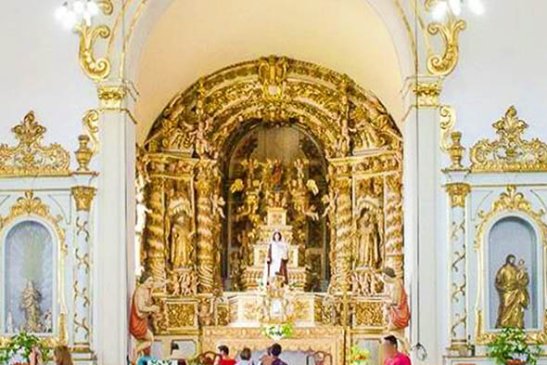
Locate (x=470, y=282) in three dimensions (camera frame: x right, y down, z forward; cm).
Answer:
(235, 119, 1845)

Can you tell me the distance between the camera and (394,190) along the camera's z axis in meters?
23.8

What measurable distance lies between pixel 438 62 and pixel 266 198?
734cm

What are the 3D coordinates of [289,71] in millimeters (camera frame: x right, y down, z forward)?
(264, -1793, 24855)

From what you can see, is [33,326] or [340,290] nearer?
[33,326]

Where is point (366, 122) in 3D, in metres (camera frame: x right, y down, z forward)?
(1.50, -0.97, 24.67)

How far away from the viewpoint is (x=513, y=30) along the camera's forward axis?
18655 mm

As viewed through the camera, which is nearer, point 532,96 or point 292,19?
point 532,96

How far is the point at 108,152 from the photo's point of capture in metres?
18.6

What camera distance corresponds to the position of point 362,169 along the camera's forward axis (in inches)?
970

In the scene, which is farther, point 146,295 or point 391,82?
point 391,82

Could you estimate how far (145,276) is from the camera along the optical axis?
23.7 m

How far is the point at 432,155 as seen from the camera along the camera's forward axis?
18518 millimetres

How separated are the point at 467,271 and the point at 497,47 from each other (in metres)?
2.74

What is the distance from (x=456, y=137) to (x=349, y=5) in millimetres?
3195

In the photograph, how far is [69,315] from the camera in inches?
725

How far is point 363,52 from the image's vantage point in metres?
22.5

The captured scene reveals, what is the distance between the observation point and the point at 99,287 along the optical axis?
1845 centimetres

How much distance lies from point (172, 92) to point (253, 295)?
11.4ft

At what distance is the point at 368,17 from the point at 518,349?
5.31 meters

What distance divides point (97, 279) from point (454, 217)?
14.3 ft
